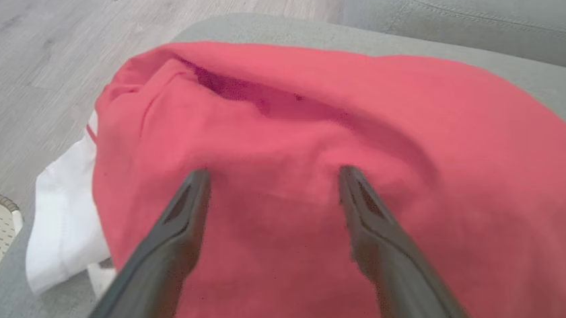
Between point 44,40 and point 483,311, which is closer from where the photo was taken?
point 483,311

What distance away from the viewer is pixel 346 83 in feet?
0.394

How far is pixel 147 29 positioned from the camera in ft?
2.962

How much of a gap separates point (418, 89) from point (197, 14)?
0.966m

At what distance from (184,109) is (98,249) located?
102mm

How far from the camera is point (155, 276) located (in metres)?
0.068

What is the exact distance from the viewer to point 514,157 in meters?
0.113

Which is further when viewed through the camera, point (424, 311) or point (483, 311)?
point (483, 311)

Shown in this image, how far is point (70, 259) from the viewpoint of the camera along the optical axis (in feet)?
0.548

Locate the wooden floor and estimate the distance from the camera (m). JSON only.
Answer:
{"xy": [10, 14], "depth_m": 0.904}

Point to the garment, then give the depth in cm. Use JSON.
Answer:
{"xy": [447, 195], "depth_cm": 9.7}

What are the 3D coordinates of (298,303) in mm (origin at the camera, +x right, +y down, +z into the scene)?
(5, 50, 116)

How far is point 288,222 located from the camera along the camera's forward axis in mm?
108

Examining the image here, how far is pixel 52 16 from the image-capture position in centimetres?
91.2

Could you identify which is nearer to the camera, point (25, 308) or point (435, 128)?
point (435, 128)

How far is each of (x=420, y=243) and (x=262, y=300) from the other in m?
0.056

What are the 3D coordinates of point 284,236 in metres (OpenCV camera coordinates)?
(0.000, 0.026, 0.109)

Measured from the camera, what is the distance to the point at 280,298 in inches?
4.53

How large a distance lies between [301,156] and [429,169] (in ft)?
0.126
